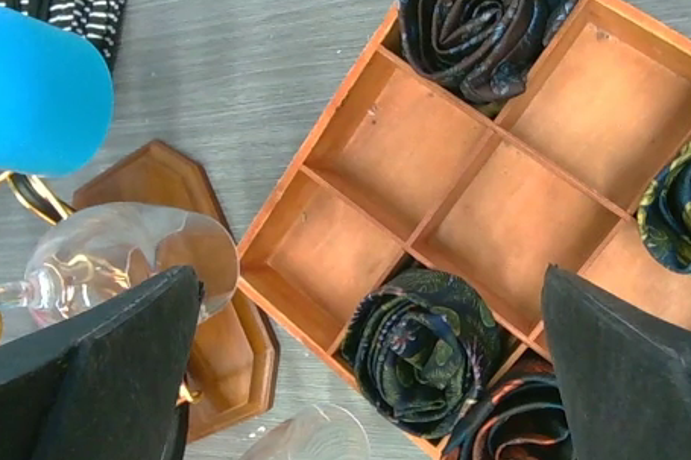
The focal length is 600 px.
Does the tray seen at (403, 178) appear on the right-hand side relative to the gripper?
yes

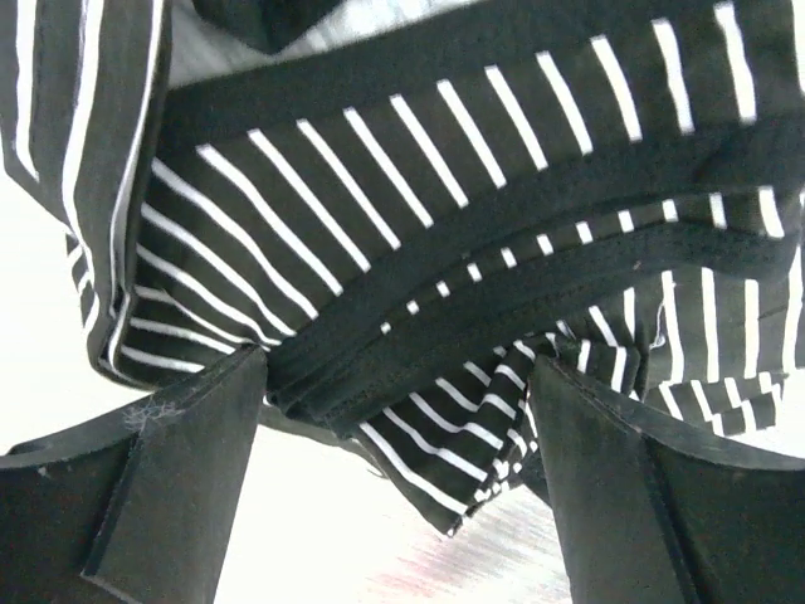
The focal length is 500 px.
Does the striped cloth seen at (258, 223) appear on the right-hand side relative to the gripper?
no

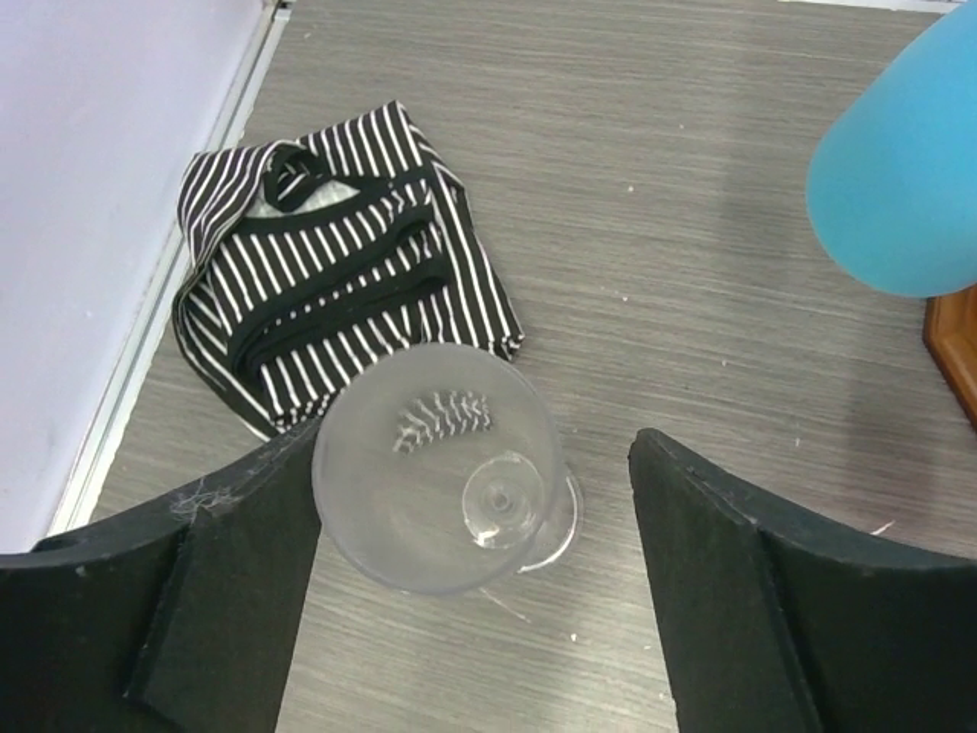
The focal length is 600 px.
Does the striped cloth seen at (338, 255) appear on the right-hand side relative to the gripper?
no

